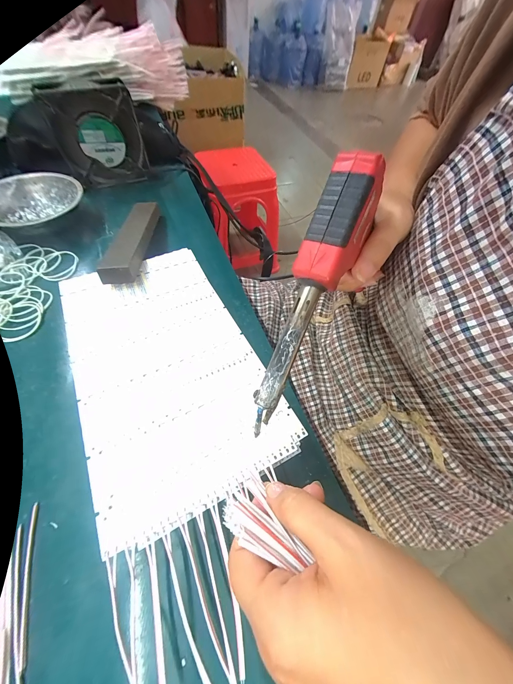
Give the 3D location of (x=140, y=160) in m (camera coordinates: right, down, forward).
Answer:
(-0.189, -0.296, 0.404)

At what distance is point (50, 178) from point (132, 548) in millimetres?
474

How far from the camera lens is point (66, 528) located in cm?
18.4

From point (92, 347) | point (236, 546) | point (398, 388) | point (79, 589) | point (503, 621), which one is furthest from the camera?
point (503, 621)

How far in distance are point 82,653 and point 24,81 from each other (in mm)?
837

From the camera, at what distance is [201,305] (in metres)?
0.263

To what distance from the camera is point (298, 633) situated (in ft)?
0.312

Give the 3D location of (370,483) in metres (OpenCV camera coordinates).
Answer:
(0.127, 0.158, 0.278)

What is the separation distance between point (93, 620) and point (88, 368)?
0.563ft

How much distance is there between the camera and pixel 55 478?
199 mm

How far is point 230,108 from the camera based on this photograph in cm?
120.7

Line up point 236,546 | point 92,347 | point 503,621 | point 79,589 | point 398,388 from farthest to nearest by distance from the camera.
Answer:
point 503,621, point 398,388, point 92,347, point 79,589, point 236,546

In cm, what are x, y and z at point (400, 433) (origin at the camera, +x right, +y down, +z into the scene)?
(14.7, 9.4, 25.5)

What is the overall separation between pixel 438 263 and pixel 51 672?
0.357 meters

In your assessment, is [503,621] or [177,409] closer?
[177,409]

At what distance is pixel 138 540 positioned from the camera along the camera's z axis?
0.521 feet

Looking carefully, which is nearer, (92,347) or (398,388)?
(92,347)

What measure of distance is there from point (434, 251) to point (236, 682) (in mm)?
284

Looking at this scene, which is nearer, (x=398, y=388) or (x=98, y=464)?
(x=98, y=464)

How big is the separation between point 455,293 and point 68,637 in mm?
336

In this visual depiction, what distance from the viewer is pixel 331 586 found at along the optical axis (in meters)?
0.102

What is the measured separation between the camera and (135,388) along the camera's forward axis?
21.2 centimetres

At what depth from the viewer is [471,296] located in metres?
0.163
